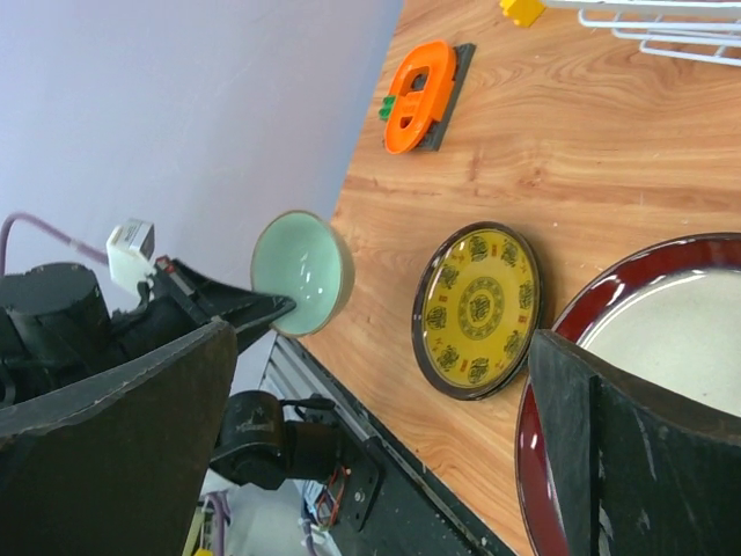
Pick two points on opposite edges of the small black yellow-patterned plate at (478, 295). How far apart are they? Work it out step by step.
Actual size ≈ 14.8 cm
Edges: (446, 393), (506, 227)
Size in the image = √((506 - 446)² + (393 - 227)²) = 177 px
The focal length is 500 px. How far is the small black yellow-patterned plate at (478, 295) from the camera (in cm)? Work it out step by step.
Distance from the camera = focal length × actual size / size in the image = 500 × 14.8 / 177 = 41.8 cm
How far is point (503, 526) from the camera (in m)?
0.362
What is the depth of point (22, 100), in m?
0.616
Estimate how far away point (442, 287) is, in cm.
47.5
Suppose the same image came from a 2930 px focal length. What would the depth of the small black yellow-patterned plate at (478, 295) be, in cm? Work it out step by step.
Distance from the camera = focal length × actual size / size in the image = 2930 × 14.8 / 177 = 245.0 cm
